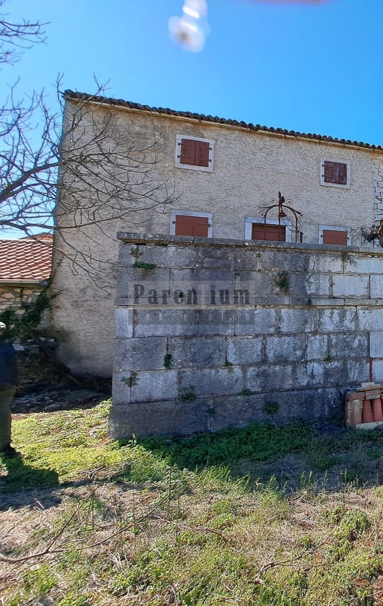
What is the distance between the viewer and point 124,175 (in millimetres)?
7293

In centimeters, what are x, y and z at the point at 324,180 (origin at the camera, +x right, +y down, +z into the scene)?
(386, -357, 850)

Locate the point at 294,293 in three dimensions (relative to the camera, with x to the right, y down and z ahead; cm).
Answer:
(130, -12, 368)

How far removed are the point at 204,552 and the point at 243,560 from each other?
22 cm

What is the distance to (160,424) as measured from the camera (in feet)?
10.7

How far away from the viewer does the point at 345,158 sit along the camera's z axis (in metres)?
8.79

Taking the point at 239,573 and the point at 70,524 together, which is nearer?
the point at 239,573

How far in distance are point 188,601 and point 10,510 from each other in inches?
56.8

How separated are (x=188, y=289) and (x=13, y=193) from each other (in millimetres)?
2388

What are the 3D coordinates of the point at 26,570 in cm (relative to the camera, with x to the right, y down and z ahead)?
(-89, 145, 158)

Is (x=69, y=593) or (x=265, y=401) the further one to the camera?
(x=265, y=401)

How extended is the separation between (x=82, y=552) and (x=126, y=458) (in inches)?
43.5

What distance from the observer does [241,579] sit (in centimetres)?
157

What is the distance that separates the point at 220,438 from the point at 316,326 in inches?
72.0

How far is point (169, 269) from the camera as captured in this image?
341 cm

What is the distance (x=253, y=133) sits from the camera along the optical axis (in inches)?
320

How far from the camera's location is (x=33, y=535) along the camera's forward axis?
6.07ft

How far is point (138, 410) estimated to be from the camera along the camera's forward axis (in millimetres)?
3205

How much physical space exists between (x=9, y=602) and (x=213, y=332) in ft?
8.49

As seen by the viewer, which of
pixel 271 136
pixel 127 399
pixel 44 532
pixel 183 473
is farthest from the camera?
pixel 271 136

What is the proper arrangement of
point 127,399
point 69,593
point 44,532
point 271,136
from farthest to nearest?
point 271,136 → point 127,399 → point 44,532 → point 69,593

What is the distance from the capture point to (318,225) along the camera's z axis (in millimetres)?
8352

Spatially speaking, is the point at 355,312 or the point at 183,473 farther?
the point at 355,312
